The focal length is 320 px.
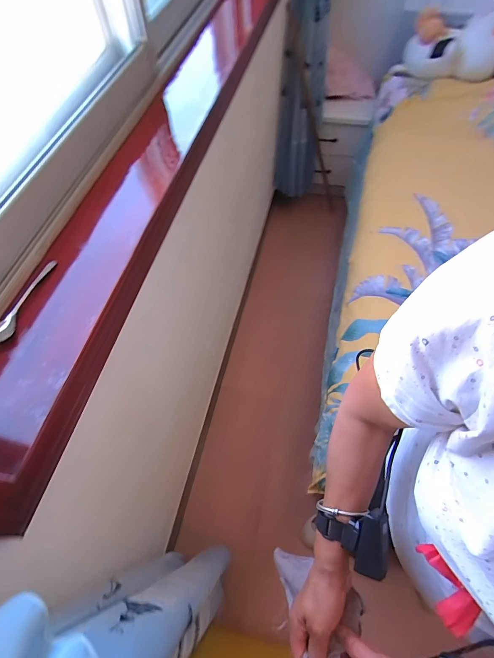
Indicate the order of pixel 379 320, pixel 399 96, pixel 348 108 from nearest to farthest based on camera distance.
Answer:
pixel 379 320, pixel 399 96, pixel 348 108

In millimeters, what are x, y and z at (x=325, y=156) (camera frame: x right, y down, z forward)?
(409, -861, 1768)

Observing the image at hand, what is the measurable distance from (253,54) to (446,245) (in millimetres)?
993

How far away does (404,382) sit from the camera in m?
0.241

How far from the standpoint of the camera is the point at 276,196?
6.697 ft

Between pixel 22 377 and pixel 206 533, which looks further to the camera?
pixel 206 533

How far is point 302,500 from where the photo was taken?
4.442 feet

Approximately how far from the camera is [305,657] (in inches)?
13.32

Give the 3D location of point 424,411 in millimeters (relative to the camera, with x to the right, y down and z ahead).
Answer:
(135, 65, 235)

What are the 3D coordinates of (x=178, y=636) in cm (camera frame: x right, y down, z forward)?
(-10.8, 48.8, 44.4)

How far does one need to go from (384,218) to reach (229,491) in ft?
4.267

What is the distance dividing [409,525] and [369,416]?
0.162 m

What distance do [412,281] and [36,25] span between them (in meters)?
1.094

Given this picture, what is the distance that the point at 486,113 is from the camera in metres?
1.296

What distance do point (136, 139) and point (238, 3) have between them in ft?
2.775

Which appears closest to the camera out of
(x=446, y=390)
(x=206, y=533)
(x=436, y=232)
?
(x=446, y=390)

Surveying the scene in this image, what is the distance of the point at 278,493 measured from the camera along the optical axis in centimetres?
137.0

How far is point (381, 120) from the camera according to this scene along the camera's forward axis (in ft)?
4.703

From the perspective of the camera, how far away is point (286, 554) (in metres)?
0.482

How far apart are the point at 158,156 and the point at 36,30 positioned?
1.019 feet

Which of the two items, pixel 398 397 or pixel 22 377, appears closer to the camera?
pixel 398 397

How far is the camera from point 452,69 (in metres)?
1.285

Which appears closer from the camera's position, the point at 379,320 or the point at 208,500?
the point at 379,320
